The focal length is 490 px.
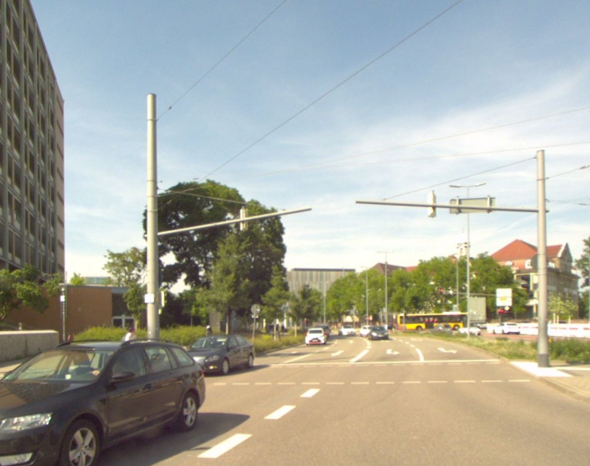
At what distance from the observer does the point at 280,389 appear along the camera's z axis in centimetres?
1400

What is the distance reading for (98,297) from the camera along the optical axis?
135 ft

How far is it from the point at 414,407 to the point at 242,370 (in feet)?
32.6

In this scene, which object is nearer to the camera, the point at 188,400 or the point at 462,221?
the point at 188,400

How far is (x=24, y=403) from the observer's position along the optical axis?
189 inches

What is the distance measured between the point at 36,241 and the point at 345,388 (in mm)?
52029

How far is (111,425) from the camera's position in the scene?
5.12 m

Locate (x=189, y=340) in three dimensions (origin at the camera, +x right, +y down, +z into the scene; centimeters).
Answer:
(-830, 826, 3619)

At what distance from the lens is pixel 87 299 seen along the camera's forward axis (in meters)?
40.7

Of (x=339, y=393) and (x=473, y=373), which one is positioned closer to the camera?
(x=339, y=393)

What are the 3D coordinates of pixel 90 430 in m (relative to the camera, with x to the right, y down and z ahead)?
(-2.29, 2.17, 4.91)

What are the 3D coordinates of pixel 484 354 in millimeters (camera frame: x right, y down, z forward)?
(9467, 6256, 25031)

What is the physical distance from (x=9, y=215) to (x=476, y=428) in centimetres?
4528

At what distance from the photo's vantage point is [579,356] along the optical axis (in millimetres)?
20174

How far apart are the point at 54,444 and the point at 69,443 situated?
232 mm

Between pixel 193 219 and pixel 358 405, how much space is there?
49.7 m

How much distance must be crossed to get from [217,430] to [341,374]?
11136 mm

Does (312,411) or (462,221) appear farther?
(462,221)

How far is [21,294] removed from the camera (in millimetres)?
33823

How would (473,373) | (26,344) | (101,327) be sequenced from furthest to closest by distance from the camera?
(101,327) > (26,344) > (473,373)

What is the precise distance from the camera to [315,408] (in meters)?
10.8

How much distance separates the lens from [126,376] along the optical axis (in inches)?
284

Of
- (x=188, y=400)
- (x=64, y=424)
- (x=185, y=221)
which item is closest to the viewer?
(x=64, y=424)
